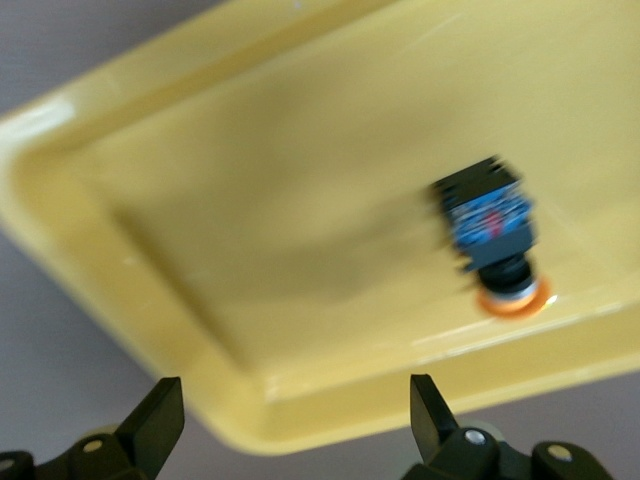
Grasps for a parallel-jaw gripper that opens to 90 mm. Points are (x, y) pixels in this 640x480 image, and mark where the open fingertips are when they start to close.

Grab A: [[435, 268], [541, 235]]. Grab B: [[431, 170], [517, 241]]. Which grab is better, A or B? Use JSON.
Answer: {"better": "A", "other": "finger_hits_object"}

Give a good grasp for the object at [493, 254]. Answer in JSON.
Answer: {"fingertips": [[433, 259], [539, 215]]}

